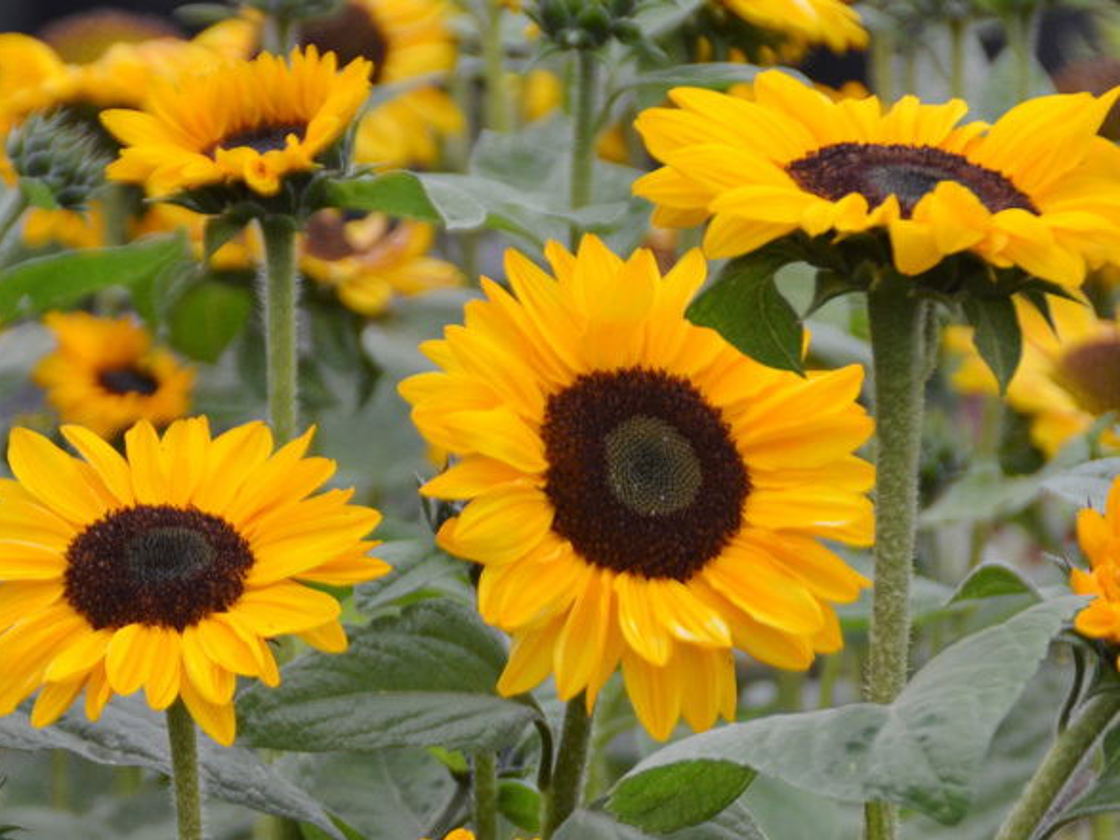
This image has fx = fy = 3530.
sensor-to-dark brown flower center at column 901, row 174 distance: 41.2 inches
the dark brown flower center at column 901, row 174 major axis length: 2.9 inches
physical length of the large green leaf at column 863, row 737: 5.3 inches
